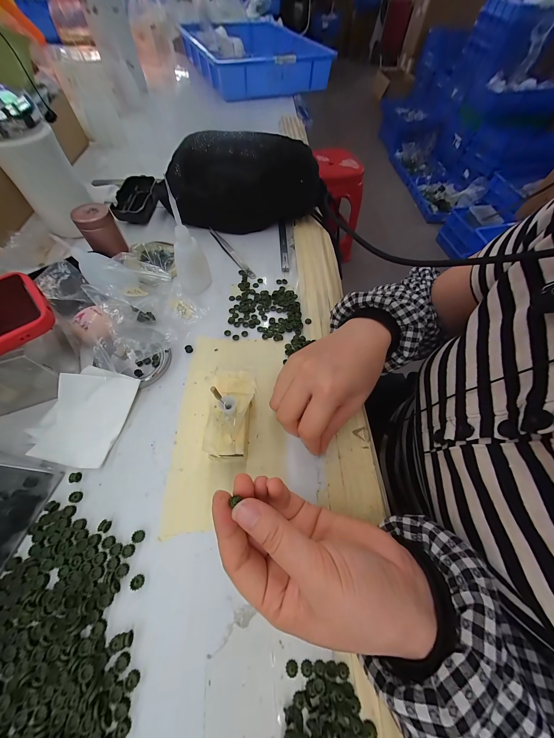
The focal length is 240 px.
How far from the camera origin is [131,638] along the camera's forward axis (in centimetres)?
16.5

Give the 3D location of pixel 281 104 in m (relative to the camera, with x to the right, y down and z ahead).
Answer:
(0.014, -0.844, 0.755)

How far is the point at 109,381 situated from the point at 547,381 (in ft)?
1.17

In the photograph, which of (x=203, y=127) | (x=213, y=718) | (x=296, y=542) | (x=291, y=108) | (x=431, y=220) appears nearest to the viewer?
(x=296, y=542)

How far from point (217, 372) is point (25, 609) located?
217 mm

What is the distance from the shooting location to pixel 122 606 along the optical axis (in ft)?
0.57

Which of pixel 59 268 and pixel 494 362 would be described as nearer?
pixel 494 362

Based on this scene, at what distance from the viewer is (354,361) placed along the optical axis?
7.78 inches

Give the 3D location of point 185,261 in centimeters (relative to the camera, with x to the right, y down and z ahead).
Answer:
(-11.1, -13.1, 28.8)

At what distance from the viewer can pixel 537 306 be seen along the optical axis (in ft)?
0.54

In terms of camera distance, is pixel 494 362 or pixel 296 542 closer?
pixel 296 542

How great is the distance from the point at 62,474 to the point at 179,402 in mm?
114

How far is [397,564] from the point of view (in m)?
0.14

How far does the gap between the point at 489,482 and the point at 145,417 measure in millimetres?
297

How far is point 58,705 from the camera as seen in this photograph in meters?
0.15

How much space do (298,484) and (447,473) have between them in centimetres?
12.9

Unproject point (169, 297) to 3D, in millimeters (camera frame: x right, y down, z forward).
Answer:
(-144, -96, 319)

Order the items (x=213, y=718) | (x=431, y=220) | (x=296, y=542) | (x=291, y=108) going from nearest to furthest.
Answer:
(x=296, y=542), (x=213, y=718), (x=291, y=108), (x=431, y=220)

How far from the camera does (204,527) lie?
20.2cm

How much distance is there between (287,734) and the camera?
0.15 meters

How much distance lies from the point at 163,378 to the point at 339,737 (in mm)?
299

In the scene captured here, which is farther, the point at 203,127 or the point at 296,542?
the point at 203,127

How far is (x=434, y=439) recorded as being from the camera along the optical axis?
8.72 inches
